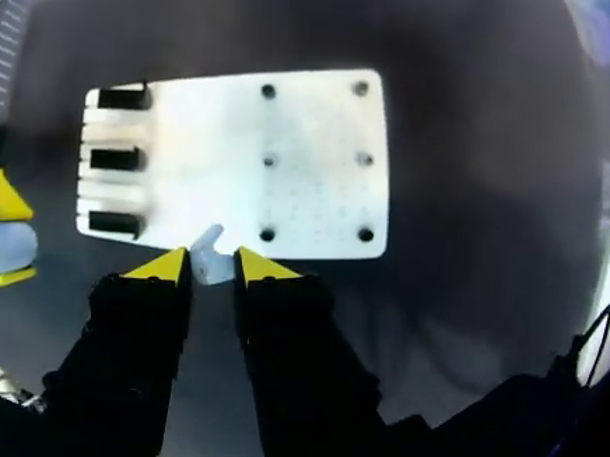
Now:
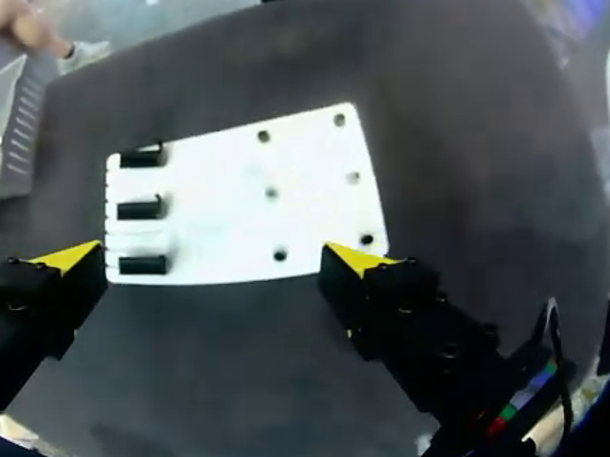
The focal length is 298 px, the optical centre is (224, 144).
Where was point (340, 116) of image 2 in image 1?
[362, 84]
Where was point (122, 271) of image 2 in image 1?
[91, 225]
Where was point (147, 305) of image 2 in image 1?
[118, 264]
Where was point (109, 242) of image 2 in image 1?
[82, 189]
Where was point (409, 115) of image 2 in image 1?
[437, 100]
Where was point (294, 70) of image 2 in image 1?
[315, 18]
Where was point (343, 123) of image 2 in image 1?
[364, 93]
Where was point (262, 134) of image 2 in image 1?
[267, 90]
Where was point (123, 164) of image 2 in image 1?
[102, 102]
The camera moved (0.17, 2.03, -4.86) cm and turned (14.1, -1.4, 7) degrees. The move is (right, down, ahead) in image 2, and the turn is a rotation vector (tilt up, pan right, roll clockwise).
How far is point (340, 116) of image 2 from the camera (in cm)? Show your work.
In image 1: (362, 84)
Lens distortion: too large to triangulate
Depth by eye ≈ 28.2 cm
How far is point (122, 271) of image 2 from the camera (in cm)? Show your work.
In image 1: (91, 225)
Lens distortion: too large to triangulate
Depth by eye ≈ 27.4 cm
